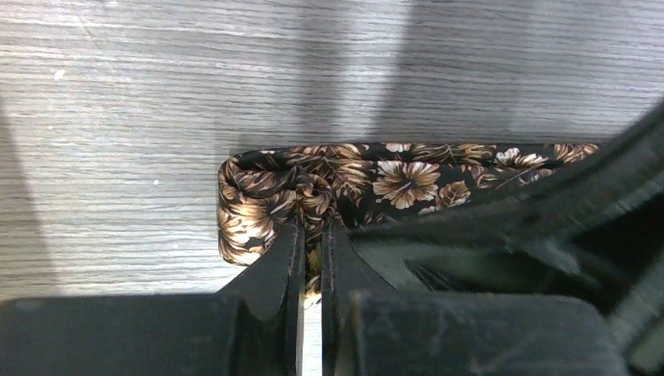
Question: So how far away from us is the point at (x=358, y=145) in this picture? [m] Answer in a sentence.
Answer: Measured from the camera, the point at (x=358, y=145) is 0.151 m away.

Question: Please report the distance between the lens and the point at (x=396, y=4). [m] Tell me briefly.
Answer: The point at (x=396, y=4) is at a depth of 0.130 m.

Question: What's the z-distance of the point at (x=401, y=27) from the camera? [m] Answer in a sentence.
Answer: The point at (x=401, y=27) appears at a camera distance of 0.134 m.

Question: how far is it the point at (x=309, y=185) to the point at (x=396, y=4)
[m] Answer in a sentence.
Answer: A straight line from the point at (x=309, y=185) to the point at (x=396, y=4) would be 0.065 m long.

Question: Camera distance of the point at (x=434, y=267)? [m] Answer in a sentence.
Answer: In this image, the depth of the point at (x=434, y=267) is roughly 0.120 m.

